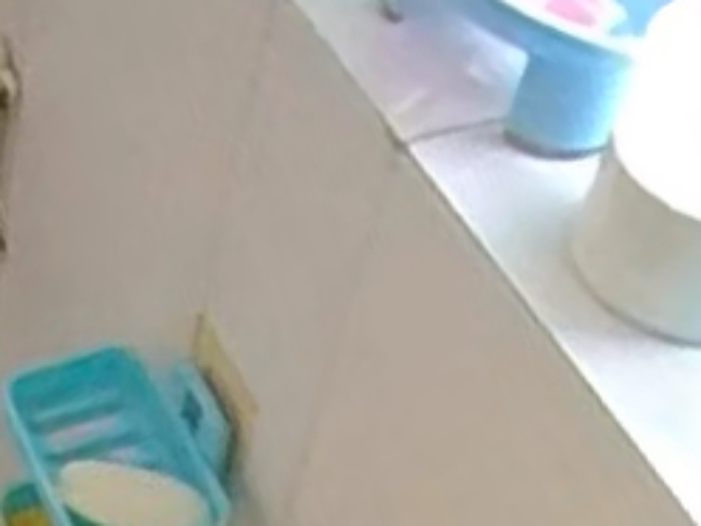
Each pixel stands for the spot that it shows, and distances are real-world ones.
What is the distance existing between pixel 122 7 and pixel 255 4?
0.094 metres

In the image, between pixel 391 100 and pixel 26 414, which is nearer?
pixel 391 100

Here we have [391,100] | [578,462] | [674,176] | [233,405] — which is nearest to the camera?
[674,176]

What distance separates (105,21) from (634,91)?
644 mm

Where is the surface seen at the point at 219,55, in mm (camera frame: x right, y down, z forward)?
(-90, -142, 1257)

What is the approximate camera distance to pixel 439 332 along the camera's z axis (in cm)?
130.3

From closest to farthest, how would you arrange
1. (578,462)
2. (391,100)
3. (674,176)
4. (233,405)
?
(674,176) → (391,100) → (233,405) → (578,462)

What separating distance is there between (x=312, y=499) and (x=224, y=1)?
1.204 ft

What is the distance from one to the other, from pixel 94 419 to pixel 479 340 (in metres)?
0.411

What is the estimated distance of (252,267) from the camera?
1.295 m

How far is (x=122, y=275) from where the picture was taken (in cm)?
131.2

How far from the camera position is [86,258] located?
132.2cm

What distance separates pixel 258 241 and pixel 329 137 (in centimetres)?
9.9

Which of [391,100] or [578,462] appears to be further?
[578,462]

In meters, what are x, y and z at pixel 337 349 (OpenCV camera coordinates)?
(-0.009, 0.061, 1.311)

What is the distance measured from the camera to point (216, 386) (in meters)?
0.941

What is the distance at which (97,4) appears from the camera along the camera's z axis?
4.121 feet

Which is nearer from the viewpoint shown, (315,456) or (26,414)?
(26,414)

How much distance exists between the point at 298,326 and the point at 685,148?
64.2cm

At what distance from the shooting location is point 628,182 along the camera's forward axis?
0.681 meters

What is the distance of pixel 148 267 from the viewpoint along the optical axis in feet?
4.285

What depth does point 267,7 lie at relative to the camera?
4.037 feet

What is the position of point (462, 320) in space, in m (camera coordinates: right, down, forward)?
(0.077, 0.040, 1.290)
